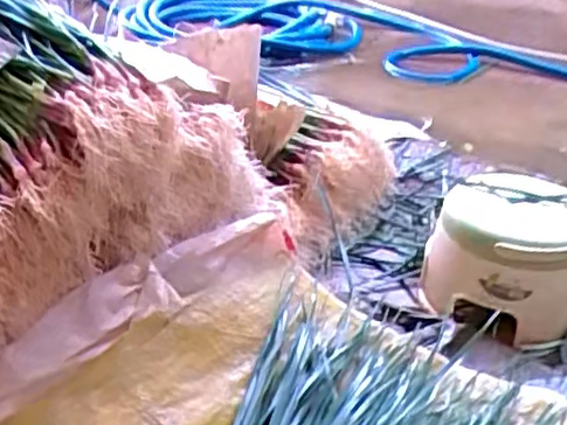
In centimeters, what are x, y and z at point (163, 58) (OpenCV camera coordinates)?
(-23.5, -30.0, 140.1)

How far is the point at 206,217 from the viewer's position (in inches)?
43.61

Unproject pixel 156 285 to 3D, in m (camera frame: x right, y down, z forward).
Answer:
(-0.179, 0.102, 1.007)

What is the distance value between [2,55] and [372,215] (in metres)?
0.833

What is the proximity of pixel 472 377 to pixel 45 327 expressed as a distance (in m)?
0.599

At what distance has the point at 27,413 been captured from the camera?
2.739 feet

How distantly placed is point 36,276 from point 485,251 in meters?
0.672

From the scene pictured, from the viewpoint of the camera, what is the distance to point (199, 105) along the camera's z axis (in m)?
1.140

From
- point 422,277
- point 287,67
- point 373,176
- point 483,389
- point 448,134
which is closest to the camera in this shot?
point 483,389

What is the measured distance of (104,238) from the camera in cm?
96.1

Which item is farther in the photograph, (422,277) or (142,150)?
(422,277)

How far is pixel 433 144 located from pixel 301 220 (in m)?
0.547

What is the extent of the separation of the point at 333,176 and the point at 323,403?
617 mm

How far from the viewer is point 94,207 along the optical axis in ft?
2.856

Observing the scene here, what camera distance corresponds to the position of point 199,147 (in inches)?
41.78

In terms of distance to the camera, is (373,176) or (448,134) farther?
(448,134)

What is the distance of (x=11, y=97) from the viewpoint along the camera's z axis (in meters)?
0.910

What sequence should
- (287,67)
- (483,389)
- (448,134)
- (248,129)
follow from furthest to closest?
1. (287,67)
2. (448,134)
3. (248,129)
4. (483,389)

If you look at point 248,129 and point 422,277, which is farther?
point 422,277

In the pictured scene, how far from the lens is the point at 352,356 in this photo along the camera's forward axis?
1026 millimetres

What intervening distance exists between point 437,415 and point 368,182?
24.82 inches

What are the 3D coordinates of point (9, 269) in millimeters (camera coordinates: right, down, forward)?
(-325, 67, 847)

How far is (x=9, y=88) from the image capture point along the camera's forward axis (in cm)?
91.9
